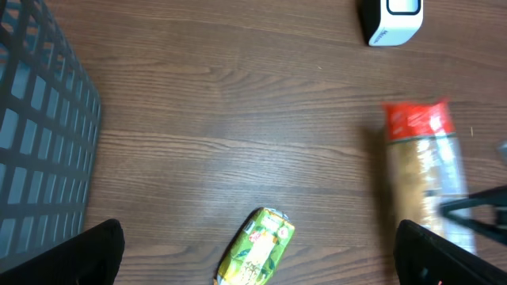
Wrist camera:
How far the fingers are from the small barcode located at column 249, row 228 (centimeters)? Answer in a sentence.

The separation between the fingertips and the small barcode located at column 249, row 228 measures 27.8 cm.

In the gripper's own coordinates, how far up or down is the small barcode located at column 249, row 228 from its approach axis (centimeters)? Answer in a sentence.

In the tool frame, the vertical correction needed to align with the small barcode located at column 249, row 228 is 19.3 cm down.

